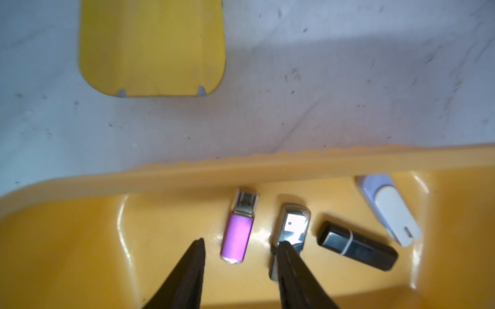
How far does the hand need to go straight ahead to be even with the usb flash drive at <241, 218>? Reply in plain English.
The forward distance from the fingertips along the gripper's pointing direction to the usb flash drive at <241, 218> is 0.8 in.
